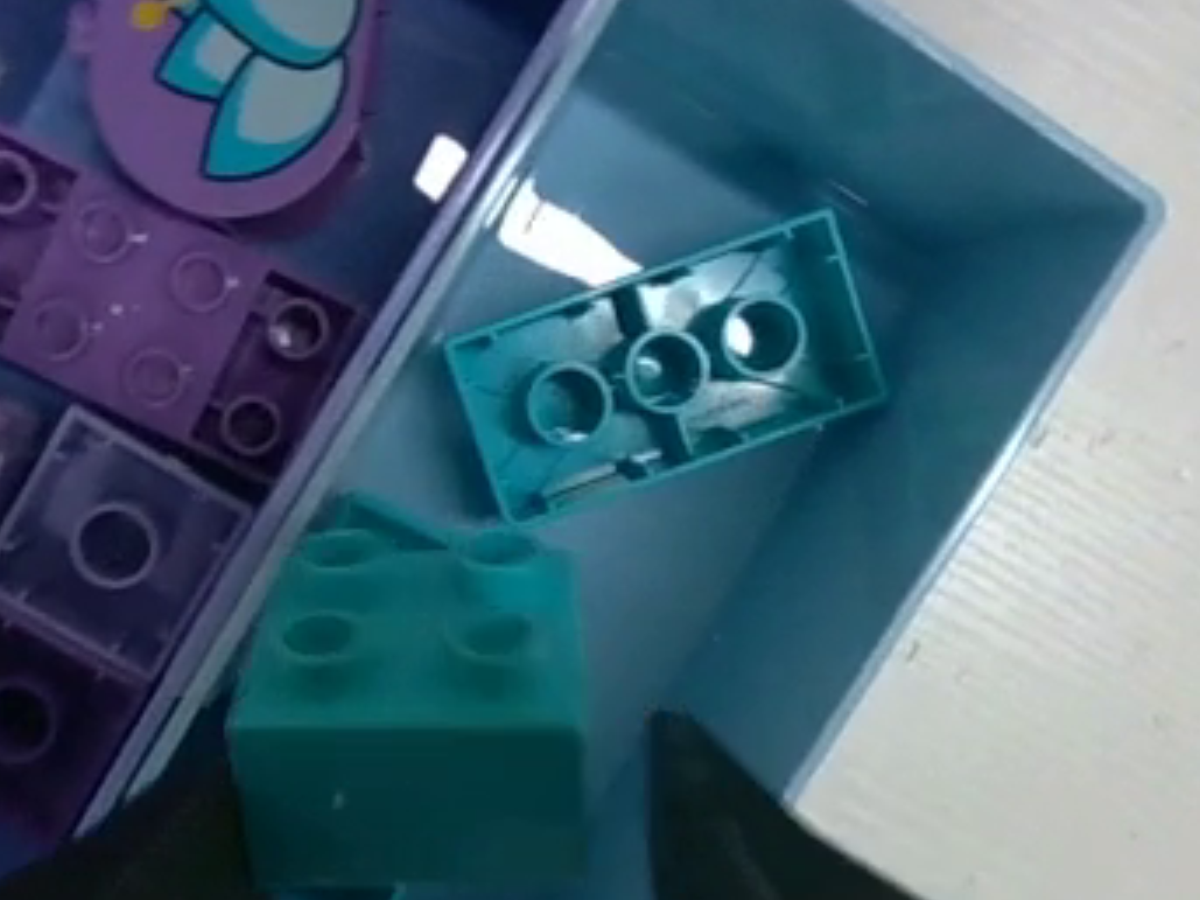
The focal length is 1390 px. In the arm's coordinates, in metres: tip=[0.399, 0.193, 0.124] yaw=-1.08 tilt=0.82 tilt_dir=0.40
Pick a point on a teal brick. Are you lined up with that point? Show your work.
Teal brick: at (414, 688)
Where the gripper would land, going straight down: (462, 745)
Offset right in the image ≈ -0.004 m
Offset up in the image ≈ 0.009 m
Image right, in the arm's axes = (cos(yaw), sin(yaw)) = (cos(-1.08), sin(-1.08)) = (0.471, -0.882)
Image up, in the arm's axes = (-sin(yaw), cos(yaw)) = (0.882, 0.471)
Move = offset right × image right + offset up × image up = -0.004 × (0.471, -0.882) + 0.009 × (0.882, 0.471) = (0.006, 0.008) m
Target = tip + move = (0.399, 0.193) + (0.006, 0.008) = (0.405, 0.201) m
Distance to move = √(0.006² + 0.008²) = 0.010 m
Lined up (within 0.02 m)? 0.010 < 0.02, so yes
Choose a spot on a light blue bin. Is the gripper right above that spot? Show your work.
Light blue bin: at (725, 92)
Where the gripper would land, going straight down: (462, 745)
Offset right in the image ≈ 0.046 m
Offset up in the image ≈ 0.088 m
Image right, in the arm's axes = (cos(yaw), sin(yaw)) = (cos(-1.08), sin(-1.08)) = (0.471, -0.882)
Image up, in the arm's axes = (-sin(yaw), cos(yaw)) = (0.882, 0.471)
Move = offset right × image right + offset up × image up = 0.046 × (0.471, -0.882) + 0.088 × (0.882, 0.471) = (0.099, 0.001) m
Target = tip + move = (0.399, 0.193) + (0.099, 0.001) = (0.498, 0.194) m
Distance to move = √(0.099² + 0.001²) = 0.099 m
Lined up (within 0.02 m)? 0.099 ≥ 0.02, so no
